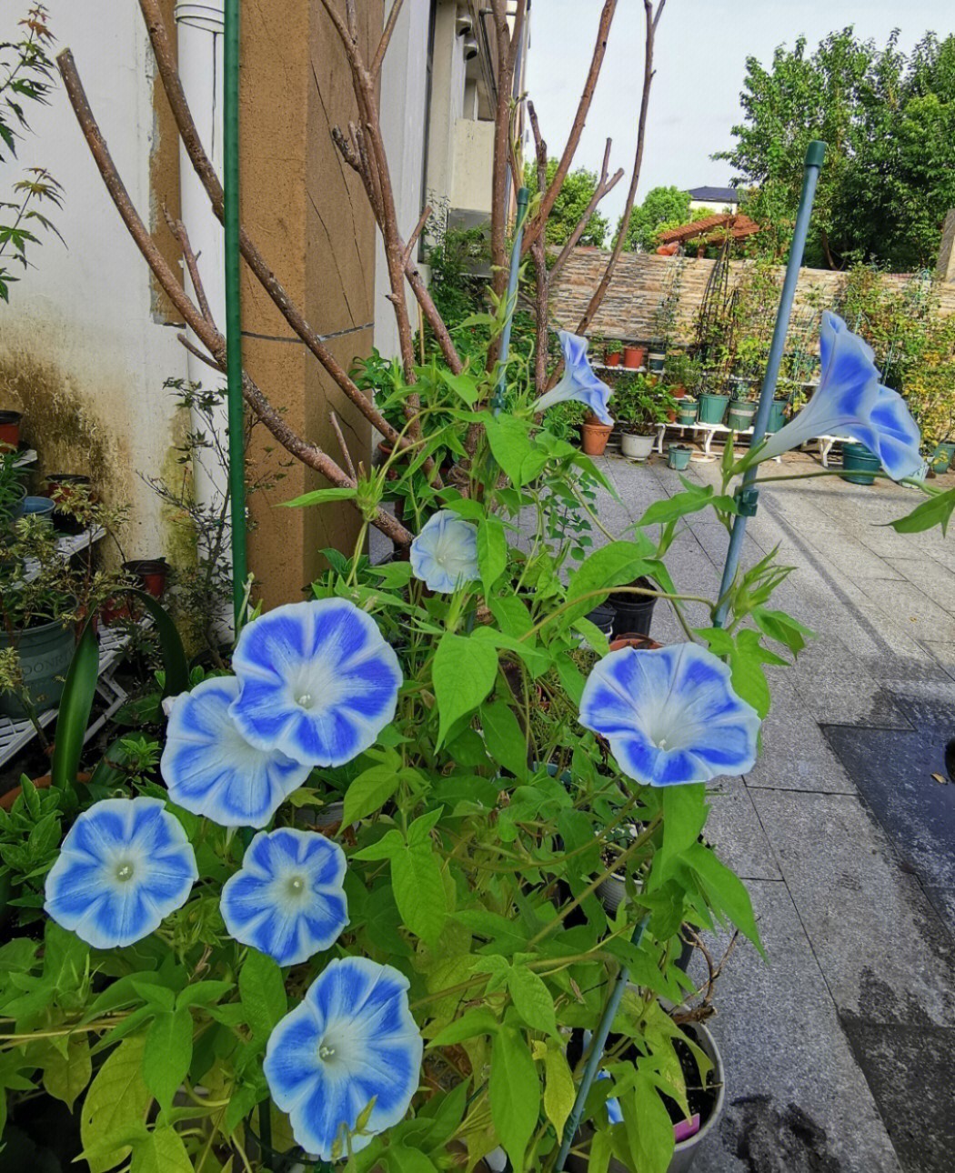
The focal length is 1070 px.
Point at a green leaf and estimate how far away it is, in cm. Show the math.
Pixel: (75, 708)
Endpoints: (60, 788), (89, 621)
Size in pixels = √((89 - 60)² + (788 - 621)²) = 169 px
Real size ≈ 15.4 cm
Depth = focal length × real size / size in pixels = 1070 × 15.4 / 169 = 97.5 cm
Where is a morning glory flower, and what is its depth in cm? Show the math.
Pixel: (346, 1056)
Endpoints: (316, 1152), (375, 962)
Size in pixels = √((375 - 316)² + (1152 - 962)²) = 199 px
Real size ≈ 11.5 cm
Depth = focal length × real size / size in pixels = 1070 × 11.5 / 199 = 61.8 cm
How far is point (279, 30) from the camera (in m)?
1.372
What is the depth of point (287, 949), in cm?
65.2
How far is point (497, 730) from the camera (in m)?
0.737
